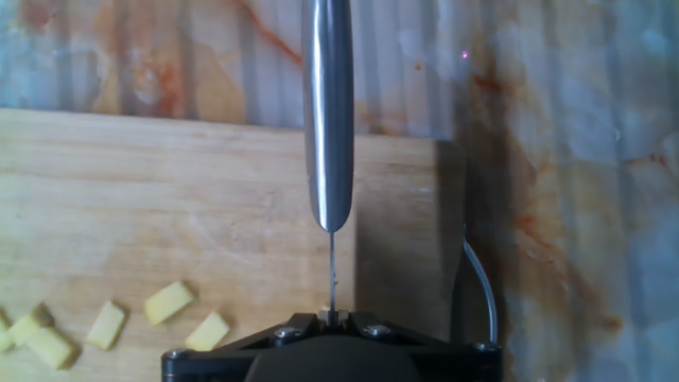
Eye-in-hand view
What's the z-distance of the surface at [646, 144] from the camera in m? roughly 0.315 m
what is distance of the surface at [421, 260] to the camera
In m, please. roughly 0.294 m
the depth at the surface at [47, 239] in m? roughly 0.291 m
